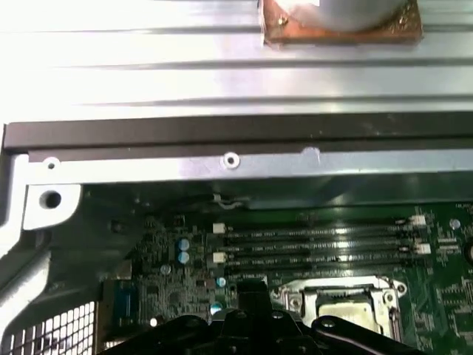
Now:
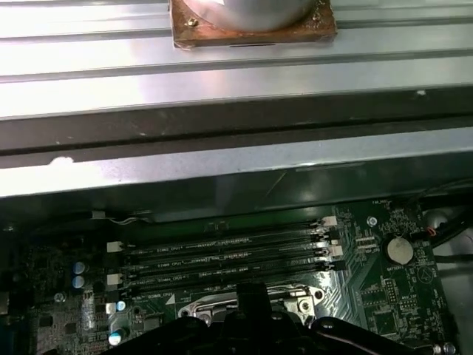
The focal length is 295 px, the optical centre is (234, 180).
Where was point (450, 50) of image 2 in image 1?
out of view
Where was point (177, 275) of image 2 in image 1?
[269, 259]
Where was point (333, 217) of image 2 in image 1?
[421, 217]
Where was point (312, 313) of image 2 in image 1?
[395, 306]
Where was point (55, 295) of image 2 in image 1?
[161, 267]
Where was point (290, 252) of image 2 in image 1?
[375, 246]
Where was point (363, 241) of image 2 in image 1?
[446, 242]
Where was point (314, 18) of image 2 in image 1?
[401, 21]
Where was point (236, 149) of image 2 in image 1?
[450, 149]
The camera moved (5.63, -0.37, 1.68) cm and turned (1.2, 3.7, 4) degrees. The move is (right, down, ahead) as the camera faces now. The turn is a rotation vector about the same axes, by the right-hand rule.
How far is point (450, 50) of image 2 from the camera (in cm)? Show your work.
In image 1: out of view, so can't triangulate
Estimated depth: about 29.3 cm
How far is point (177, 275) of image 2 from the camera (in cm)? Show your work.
In image 1: (269, 259)
Lens distortion: small
Without the rotation = (269, 259) rotated by (-1.2, -3.7, -4) degrees = (256, 263)
Disparity in x = 256 - 177 = 79 px
Pixels from centre = 256 - 234 = 22 px
Depth = (focal length * move right - pixels from centre * move ahead) / disparity = (295 * 5.63 - 22 * 1.68) / 79 = (1660.85 - 36.96) / 79 = 1623.89 / 79 = 20.6 cm
